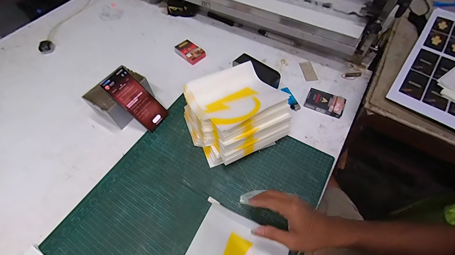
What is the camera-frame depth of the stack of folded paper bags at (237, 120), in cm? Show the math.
Opposite edges: (189, 130), (288, 94)
Real span across the view ≈ 26.0 cm
Span in the image = √((288 − 189)² + (130 − 94)²) = 105 px
Focal length ≈ 220 px
Distance = focal length × real span / span in the image = 220 × 26.0 / 105 = 54.5 cm
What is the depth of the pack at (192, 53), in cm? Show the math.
Opposite edges: (179, 43), (201, 60)
Real span across the view ≈ 9.2 cm
Span in the image = √((201 − 179)² + (60 − 43)²) = 28 px
Distance = focal length × real span / span in the image = 220 × 9.2 / 28 = 72.3 cm
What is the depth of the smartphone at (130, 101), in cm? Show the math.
Opposite edges: (110, 74), (158, 124)
Real span across the view ≈ 17.7 cm
Span in the image = √((158 − 110)² + (124 − 74)²) = 69 px
Distance = focal length × real span / span in the image = 220 × 17.7 / 69 = 56.4 cm
